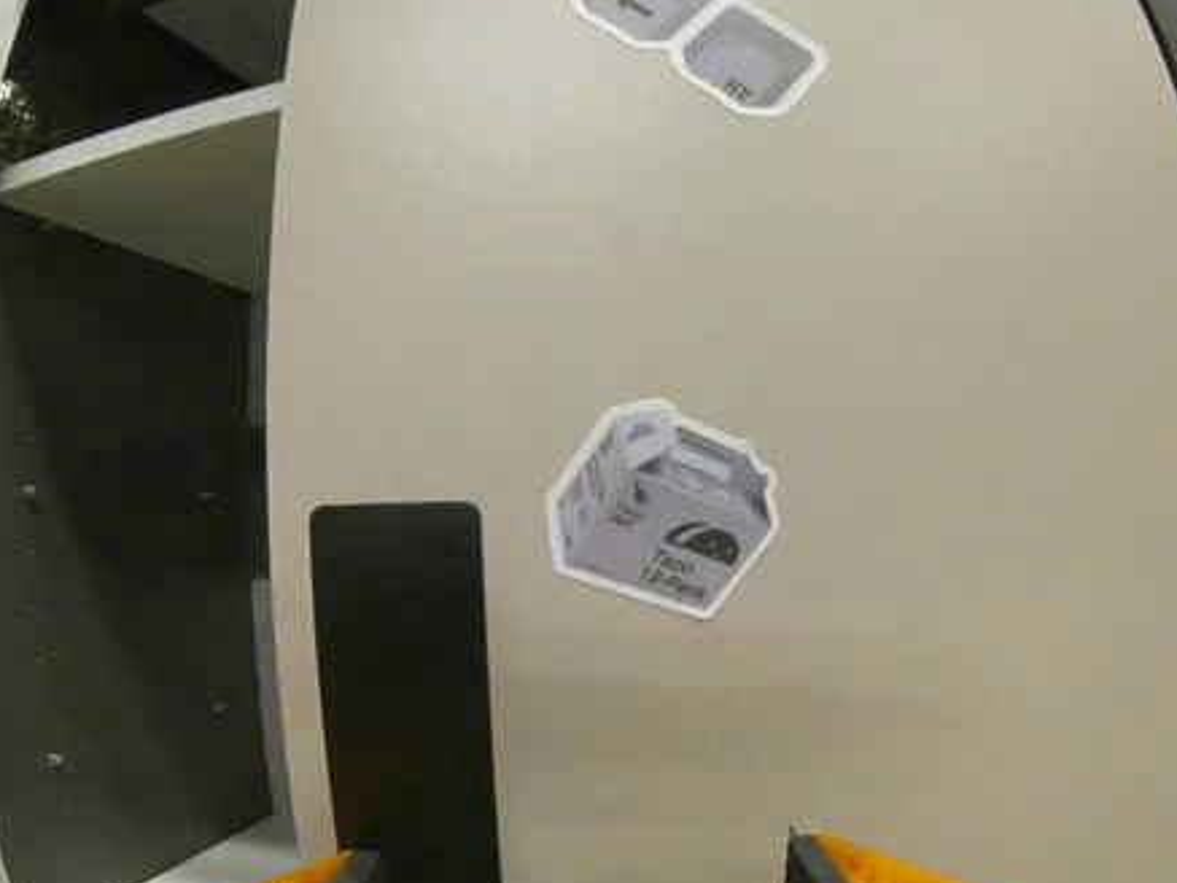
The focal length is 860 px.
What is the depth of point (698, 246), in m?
0.198
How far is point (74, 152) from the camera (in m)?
0.335
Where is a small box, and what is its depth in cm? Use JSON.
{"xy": [666, 499], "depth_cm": 19.5}
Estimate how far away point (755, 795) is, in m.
0.190
